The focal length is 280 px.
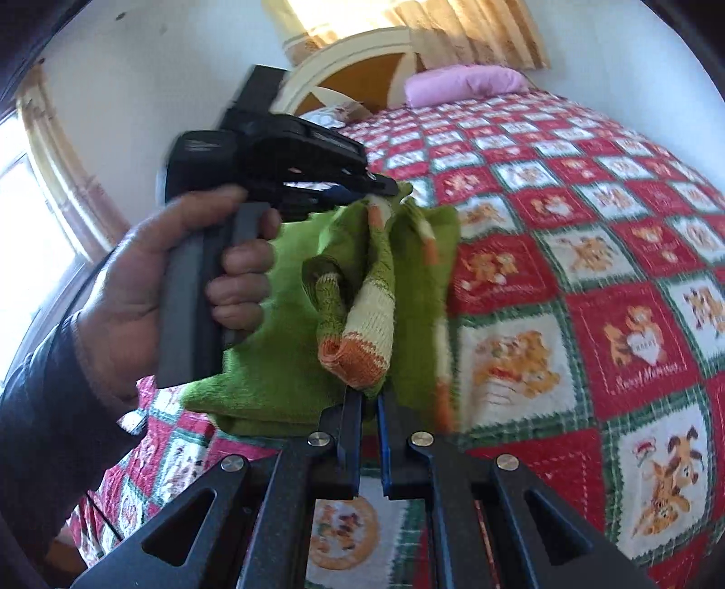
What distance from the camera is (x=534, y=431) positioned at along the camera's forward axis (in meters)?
0.115

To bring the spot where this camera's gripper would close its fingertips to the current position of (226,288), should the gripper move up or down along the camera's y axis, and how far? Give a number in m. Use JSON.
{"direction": "up", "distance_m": 0.048}

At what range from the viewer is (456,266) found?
0.232 meters

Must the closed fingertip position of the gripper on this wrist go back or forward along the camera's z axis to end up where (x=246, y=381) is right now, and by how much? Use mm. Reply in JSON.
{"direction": "forward", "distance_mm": 31}

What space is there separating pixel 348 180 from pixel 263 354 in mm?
123

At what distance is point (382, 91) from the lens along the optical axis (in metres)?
1.232

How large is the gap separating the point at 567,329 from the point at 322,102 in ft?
5.905

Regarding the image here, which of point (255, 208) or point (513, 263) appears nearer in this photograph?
point (255, 208)

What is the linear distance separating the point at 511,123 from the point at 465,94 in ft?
1.782

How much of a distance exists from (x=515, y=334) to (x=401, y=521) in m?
0.129

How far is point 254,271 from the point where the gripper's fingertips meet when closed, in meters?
0.081

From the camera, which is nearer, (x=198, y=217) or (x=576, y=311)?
(x=198, y=217)

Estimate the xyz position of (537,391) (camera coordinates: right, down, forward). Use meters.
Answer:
(0.095, 0.043, 0.129)

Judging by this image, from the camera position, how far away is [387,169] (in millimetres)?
474

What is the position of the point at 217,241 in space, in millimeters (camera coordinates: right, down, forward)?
(-73, -35, 120)

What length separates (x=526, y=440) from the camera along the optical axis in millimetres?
114

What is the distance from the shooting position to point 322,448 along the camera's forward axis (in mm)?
72

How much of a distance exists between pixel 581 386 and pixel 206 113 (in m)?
2.025

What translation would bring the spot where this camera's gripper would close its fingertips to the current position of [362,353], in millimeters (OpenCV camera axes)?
(-3, -22, -30)

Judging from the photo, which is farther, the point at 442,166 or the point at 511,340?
the point at 442,166

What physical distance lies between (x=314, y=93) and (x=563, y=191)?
1670 mm

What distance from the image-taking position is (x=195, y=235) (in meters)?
0.114

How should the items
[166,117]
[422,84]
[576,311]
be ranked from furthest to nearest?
[166,117]
[422,84]
[576,311]

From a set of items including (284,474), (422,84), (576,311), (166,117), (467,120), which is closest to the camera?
(284,474)

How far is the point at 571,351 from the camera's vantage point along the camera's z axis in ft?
0.438

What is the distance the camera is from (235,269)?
4.90 inches

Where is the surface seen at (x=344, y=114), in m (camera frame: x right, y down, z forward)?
(-0.113, -1.033, 1.184)
